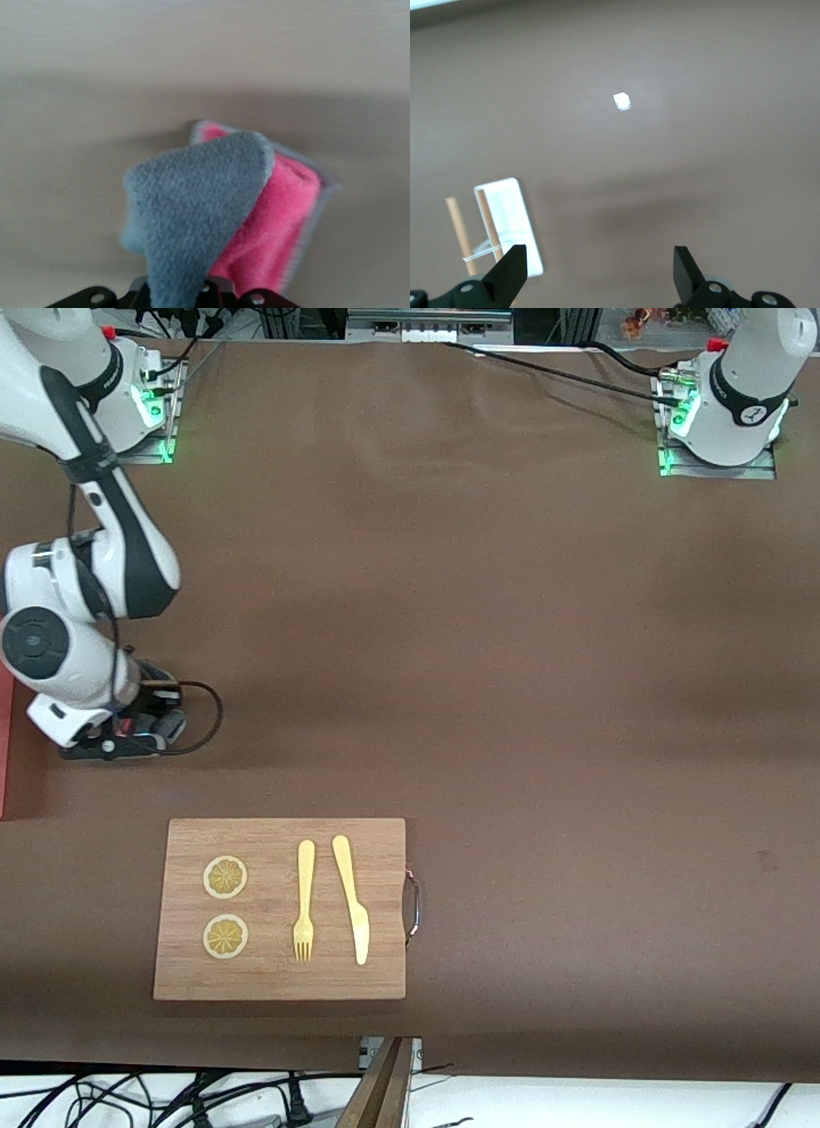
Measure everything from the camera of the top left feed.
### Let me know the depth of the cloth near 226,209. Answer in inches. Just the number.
4.8

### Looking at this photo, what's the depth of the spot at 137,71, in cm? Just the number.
15.0

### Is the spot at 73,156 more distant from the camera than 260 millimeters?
No

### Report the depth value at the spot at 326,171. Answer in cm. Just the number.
16.5

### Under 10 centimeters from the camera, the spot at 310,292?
No

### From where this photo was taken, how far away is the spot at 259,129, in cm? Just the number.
15.8

